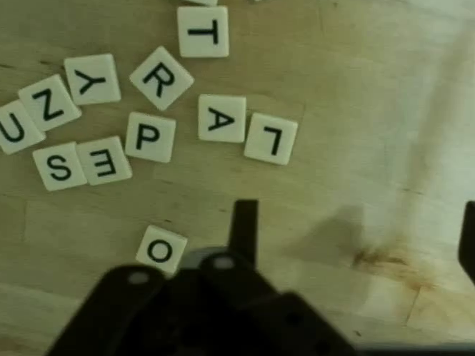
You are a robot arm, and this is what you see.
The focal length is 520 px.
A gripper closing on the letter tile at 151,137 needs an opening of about 1.9 centimetres.
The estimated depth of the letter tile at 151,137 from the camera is 21.4 centimetres.
